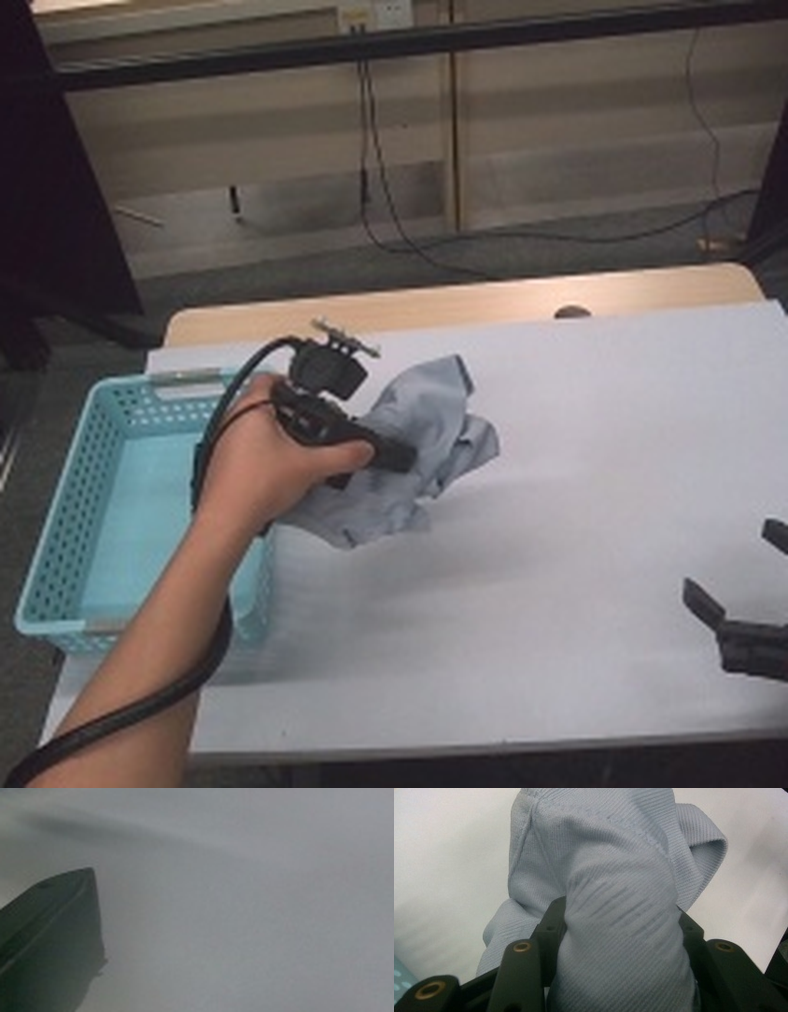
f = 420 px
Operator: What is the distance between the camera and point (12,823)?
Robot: 36.9 centimetres
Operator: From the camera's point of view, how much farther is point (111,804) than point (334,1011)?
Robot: 21.0 centimetres
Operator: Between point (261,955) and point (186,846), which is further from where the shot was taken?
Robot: point (186,846)
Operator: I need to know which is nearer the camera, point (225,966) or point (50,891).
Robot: point (50,891)
